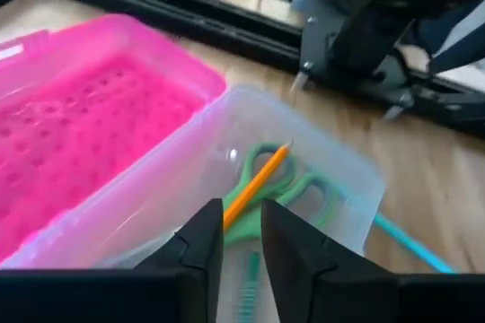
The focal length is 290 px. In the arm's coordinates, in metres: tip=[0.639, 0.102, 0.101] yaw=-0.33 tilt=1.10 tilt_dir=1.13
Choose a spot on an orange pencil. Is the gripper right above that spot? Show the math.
Orange pencil: pixel (255, 182)
Spot straight below the gripper: (208, 289)
Error right in the image ≈ 0.026 m
Error up in the image ≈ 0.063 m
Image right, in the arm's axes = (cos(yaw), sin(yaw)) = (cos(-0.33), sin(-0.33)) = (0.946, -0.324)
Image up, in the arm's axes = (-sin(yaw), cos(yaw)) = (0.324, 0.946)
Move = error right · image right + error up · image up = 0.026 · (0.946, -0.324) + 0.063 · (0.324, 0.946) = (0.045, 0.051) m
Target = tip + move = (0.639, 0.102) + (0.045, 0.051) = (0.684, 0.153) m
Length of the move = √(0.045² + 0.051²) = 0.068 m
Lined up (within 0.02 m)? 0.068 ≥ 0.02, so no
